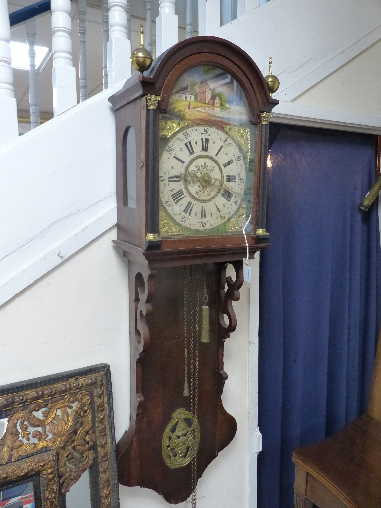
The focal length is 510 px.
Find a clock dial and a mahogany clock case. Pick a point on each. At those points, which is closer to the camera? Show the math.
Clock dial: at (201, 178), depth ≈ 119.5 cm
Mahogany clock case: at (169, 275), depth ≈ 135.5 cm
Comparison: 119.5 < 135.5
Closer to the camera: clock dial
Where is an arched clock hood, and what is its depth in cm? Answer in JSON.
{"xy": [194, 58], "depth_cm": 113.3}
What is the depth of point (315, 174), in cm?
177.8
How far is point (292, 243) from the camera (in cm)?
175.8
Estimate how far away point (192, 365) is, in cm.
142.1
